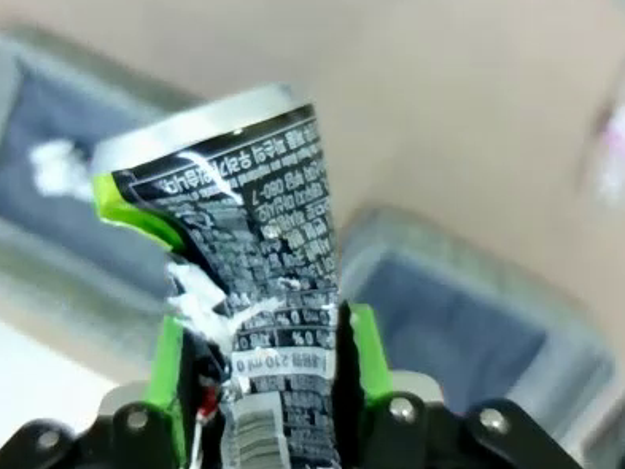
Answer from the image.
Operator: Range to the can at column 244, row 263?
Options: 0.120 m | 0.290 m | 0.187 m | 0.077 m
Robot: 0.120 m
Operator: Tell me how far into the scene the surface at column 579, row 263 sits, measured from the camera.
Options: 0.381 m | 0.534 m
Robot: 0.534 m
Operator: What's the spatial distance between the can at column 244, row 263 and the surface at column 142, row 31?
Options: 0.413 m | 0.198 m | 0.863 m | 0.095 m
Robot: 0.413 m
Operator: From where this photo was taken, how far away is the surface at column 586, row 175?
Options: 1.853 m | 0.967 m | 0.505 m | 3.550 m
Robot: 0.505 m
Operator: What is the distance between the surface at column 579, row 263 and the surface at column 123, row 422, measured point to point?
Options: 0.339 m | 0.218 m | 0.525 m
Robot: 0.525 m
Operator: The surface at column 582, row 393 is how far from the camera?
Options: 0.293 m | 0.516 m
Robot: 0.516 m
